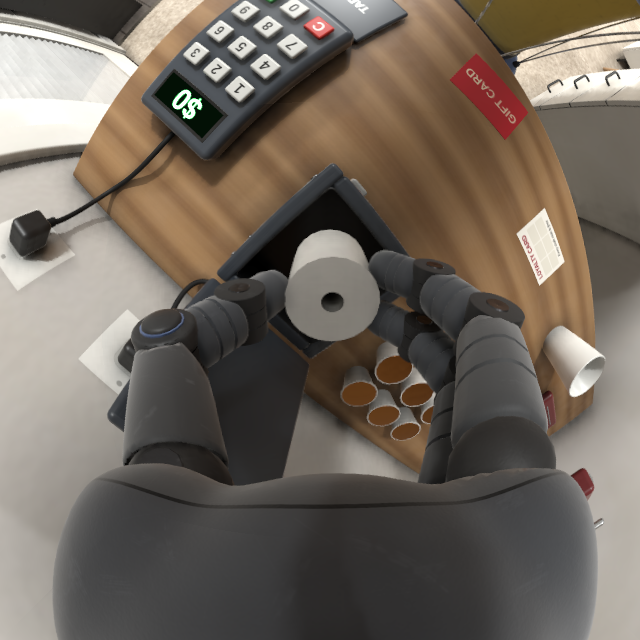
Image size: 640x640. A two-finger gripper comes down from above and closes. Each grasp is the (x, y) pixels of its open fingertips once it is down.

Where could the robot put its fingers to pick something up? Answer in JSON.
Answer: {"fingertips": [[336, 390], [382, 377]]}

